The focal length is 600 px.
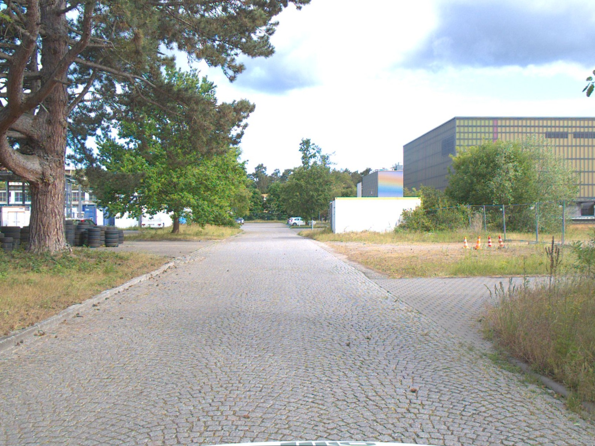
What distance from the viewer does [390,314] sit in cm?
961

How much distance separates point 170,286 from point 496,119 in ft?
163

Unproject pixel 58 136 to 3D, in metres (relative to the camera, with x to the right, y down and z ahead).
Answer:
(-6.77, -2.34, 17.00)

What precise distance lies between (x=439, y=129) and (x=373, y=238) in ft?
90.9

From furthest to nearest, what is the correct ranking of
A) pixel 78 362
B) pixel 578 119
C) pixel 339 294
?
pixel 578 119 → pixel 339 294 → pixel 78 362

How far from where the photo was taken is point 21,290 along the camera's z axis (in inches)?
414

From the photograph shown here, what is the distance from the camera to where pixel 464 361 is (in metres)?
6.71

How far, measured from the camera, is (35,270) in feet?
46.7

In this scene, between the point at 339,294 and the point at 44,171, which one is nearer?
the point at 339,294

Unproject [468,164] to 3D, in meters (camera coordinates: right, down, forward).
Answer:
(12.77, -4.20, 44.80)

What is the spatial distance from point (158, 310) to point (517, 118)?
2114 inches

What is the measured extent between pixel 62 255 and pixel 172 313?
28.5ft

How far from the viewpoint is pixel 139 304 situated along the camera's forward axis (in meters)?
11.0

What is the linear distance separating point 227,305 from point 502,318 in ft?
15.1

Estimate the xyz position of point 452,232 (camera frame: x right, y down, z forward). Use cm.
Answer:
(962, 58, 3736)

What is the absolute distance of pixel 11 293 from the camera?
33.2 feet

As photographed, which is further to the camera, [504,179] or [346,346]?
[504,179]

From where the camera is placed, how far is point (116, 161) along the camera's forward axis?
137 ft

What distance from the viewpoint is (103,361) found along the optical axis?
6553mm

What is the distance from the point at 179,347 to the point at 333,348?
184 centimetres

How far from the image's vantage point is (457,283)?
548 inches

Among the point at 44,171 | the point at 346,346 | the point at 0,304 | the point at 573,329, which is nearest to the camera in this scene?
the point at 573,329

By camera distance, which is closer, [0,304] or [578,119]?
[0,304]
